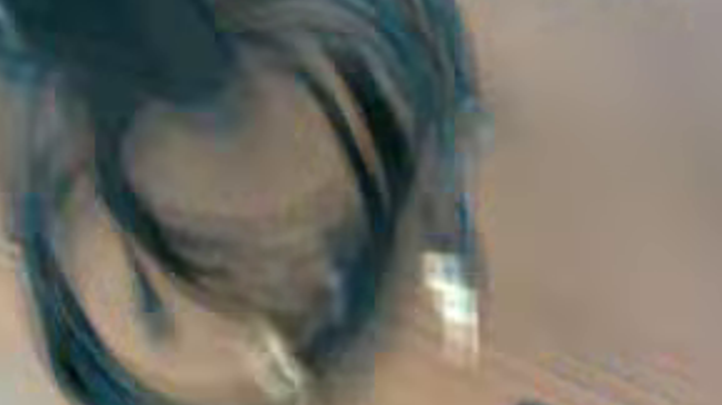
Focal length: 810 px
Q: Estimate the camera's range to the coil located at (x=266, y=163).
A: 457 mm
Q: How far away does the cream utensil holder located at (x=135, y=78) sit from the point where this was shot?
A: The camera can't see the cream utensil holder from here.
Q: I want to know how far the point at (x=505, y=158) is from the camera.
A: 446 mm
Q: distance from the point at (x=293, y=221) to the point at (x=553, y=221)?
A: 130 mm
